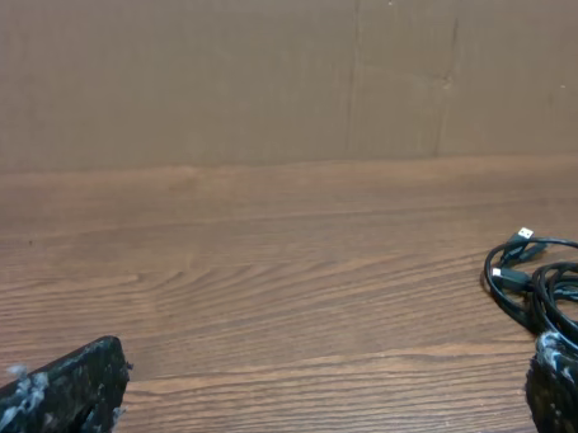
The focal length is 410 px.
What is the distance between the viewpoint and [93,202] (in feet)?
1.721

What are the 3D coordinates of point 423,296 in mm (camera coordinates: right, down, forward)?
(120, 72, 358)

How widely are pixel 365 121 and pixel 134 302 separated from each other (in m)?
0.405

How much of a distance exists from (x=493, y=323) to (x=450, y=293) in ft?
0.148

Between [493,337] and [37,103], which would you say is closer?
[493,337]

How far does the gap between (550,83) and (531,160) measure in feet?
0.399

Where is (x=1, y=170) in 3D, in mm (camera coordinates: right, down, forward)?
(-389, -62, 602)

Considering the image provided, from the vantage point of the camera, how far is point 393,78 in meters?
0.579

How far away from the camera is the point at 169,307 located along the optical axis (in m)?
0.358

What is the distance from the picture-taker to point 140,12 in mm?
520

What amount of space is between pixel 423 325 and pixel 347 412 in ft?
0.335

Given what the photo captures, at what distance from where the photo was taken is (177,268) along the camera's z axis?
40.5cm

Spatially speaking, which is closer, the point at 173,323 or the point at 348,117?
the point at 173,323

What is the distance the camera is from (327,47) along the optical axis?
55.4 cm

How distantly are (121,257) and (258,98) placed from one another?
0.284 m

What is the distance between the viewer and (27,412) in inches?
2.73

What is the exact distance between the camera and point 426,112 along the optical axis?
23.92 inches

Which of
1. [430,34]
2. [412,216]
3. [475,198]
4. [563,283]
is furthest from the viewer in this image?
[430,34]

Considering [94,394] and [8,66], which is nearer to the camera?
[94,394]

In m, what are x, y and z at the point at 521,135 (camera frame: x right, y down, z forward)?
(0.380, -0.133, 0.636)

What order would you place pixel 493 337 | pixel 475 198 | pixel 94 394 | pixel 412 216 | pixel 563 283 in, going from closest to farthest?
pixel 94 394
pixel 493 337
pixel 563 283
pixel 412 216
pixel 475 198

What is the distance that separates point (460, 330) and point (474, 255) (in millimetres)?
114

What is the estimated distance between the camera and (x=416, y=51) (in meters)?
0.564
